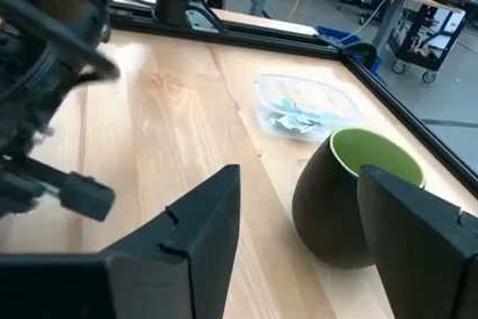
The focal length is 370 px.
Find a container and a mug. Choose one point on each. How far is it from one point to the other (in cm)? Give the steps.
Container: at (304, 108), depth ~ 55.4 cm
Mug: at (324, 206), depth ~ 29.8 cm
Difference across the image ~ 8.5 cm
Depth difference = 55.4 - 29.8 = 25.6 cm
Total distance = sqrt(difference across the image**2 + depth difference**2) = sqrt(8.5**2 + 25.6**2) = 27.0 cm
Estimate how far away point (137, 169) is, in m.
0.36
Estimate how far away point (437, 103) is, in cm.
298.7
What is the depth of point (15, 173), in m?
0.22
